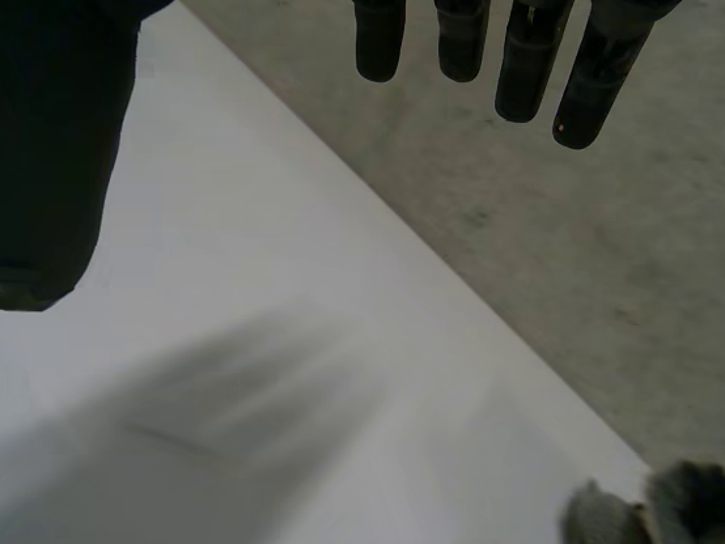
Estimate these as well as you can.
Given pixel (645, 164) and pixel (312, 55), the farther one from the lens is pixel (312, 55).
In this image, the depth of pixel (442, 294) is roughly 22.7 inches.
Pixel (408, 539) and pixel (8, 484) differ in depth, and the closer of them is pixel (8, 484).
The depth of pixel (459, 139) is 25.7 inches.
Pixel (420, 89) appears at a camera distance of 26.1 inches.
Straight-line distance, pixel (645, 164) to pixel (312, 55): 17.8 inches.
